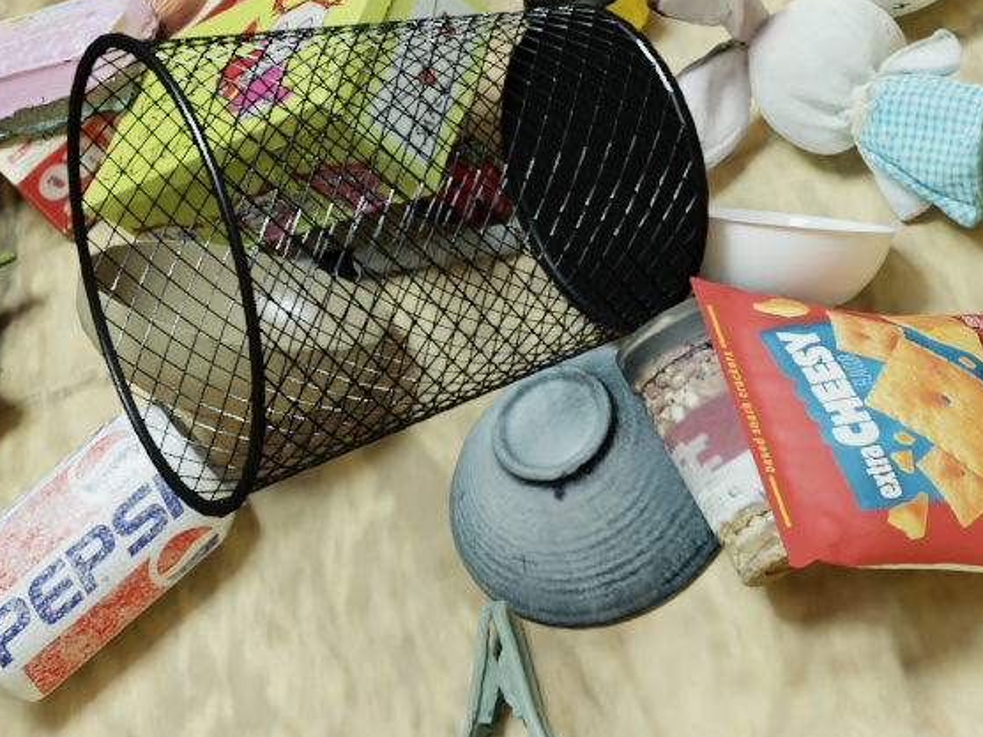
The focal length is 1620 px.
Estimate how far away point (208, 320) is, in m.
0.757
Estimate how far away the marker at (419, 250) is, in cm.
83.8
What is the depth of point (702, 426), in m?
0.620
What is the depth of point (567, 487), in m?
0.667
